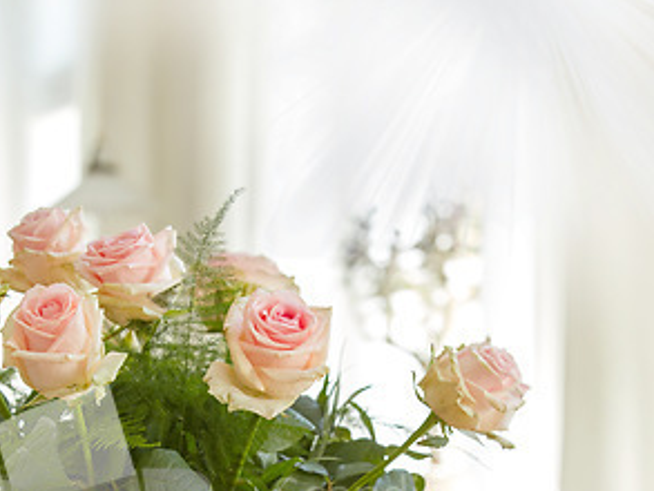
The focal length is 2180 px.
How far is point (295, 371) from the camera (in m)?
1.139
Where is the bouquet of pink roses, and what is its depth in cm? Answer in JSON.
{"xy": [141, 467], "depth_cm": 117.2}
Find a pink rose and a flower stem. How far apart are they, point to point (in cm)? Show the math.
Pink rose: pixel (271, 353), depth ≈ 113.4 cm
Flower stem: pixel (387, 463), depth ≈ 120.8 cm
Offset across the image ≈ 8.7 cm
Depth offset = 120.8 − 113.4 = 7.4 cm
Straight-line distance = √(offset across the image² + depth offset²) = √(8.7² + 7.4²) = 11.4 cm
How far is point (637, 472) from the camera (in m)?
1.606
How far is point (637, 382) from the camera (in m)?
1.606
